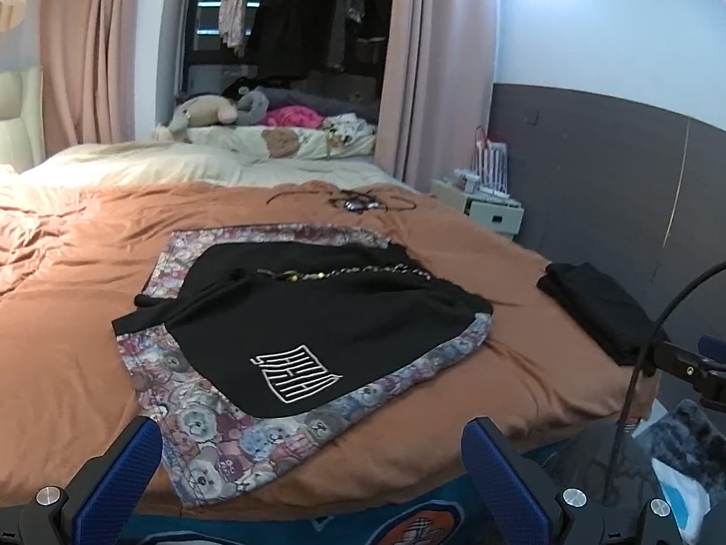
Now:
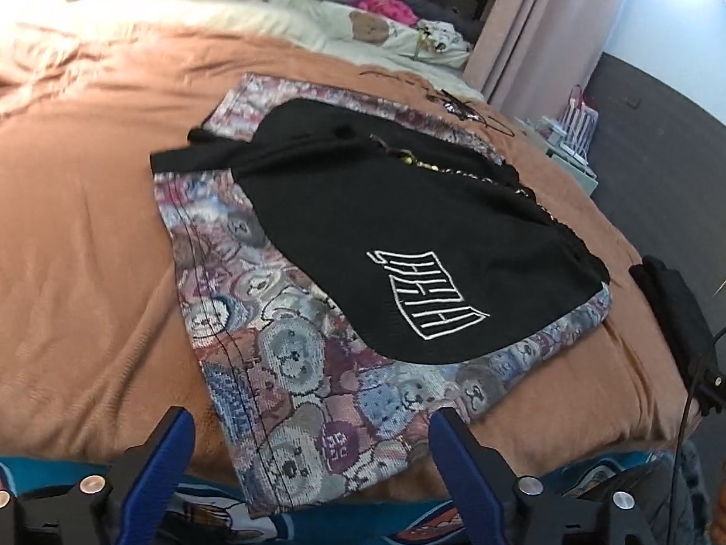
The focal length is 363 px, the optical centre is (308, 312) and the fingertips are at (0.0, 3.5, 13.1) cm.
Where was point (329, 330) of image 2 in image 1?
[221, 409]
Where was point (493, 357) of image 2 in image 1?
[334, 402]
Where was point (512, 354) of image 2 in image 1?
[351, 397]
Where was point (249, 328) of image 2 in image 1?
[173, 414]
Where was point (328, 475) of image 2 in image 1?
[225, 483]
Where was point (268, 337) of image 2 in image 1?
[182, 416]
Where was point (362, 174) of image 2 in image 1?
[256, 301]
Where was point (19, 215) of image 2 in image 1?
[34, 370]
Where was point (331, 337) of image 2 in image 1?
[222, 412]
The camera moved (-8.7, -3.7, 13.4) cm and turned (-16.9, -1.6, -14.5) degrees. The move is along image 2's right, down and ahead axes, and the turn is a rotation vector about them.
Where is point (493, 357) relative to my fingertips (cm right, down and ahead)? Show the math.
Same point in image 1: (334, 402)
Lens distortion: too large to triangulate
Depth ≈ 20.1 cm
Right of the camera ≈ 11.4 cm
Down from the camera ≈ 2.7 cm
From the fingertips = (right, down, depth) - fingertips = (11.4, 2.7, 20.1) - (0.0, 3.5, 13.1) = (11.4, -0.8, 7.0) cm
Would the fingertips close on that exact spot? no
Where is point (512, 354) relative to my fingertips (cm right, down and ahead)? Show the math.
Same point in image 1: (351, 397)
Lens distortion: too large to triangulate
Depth ≈ 20.4 cm
Right of the camera ≈ 13.0 cm
Down from the camera ≈ 2.7 cm
From the fingertips = (right, down, depth) - fingertips = (13.0, 2.7, 20.4) - (0.0, 3.5, 13.1) = (13.0, -0.8, 7.3) cm
Would the fingertips close on that exact spot? no
